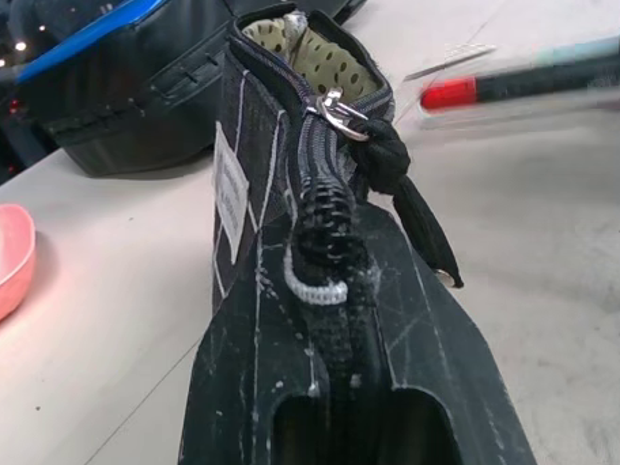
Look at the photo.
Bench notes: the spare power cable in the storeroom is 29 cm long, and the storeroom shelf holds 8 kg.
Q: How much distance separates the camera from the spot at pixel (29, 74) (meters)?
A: 0.416
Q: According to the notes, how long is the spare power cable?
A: The spare power cable is 29 cm long.
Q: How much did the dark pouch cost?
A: I can't tell the price of the pouch from the photo.
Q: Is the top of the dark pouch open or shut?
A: The top of the pouch is partly open, showing its spotted lining.
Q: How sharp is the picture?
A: Somewhat soft, with some motion blur.
